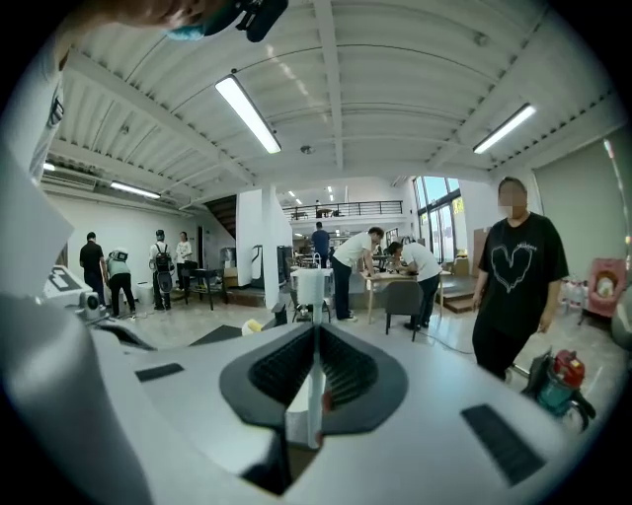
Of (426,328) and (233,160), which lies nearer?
(426,328)

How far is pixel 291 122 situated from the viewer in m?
1.540

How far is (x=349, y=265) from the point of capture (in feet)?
6.971

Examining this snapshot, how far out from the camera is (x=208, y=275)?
2.690 metres

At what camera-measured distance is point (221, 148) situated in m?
1.782

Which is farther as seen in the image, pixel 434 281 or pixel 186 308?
pixel 186 308

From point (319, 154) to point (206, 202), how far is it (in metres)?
3.415

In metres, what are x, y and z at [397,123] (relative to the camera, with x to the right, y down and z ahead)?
(1.071, -1.686, 1.472)

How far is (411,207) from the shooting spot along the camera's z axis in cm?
424.7

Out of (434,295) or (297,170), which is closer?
(434,295)

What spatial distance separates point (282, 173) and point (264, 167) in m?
0.389

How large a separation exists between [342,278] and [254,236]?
2.430m

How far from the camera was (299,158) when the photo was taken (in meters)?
2.367

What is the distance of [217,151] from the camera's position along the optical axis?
179.7 cm

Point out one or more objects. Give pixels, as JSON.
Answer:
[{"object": "cup", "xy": [308, 289]}]

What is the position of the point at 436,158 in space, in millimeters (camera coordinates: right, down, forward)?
(2144, -1650, 1969)

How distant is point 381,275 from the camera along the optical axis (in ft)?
6.832

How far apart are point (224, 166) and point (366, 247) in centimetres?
262.4
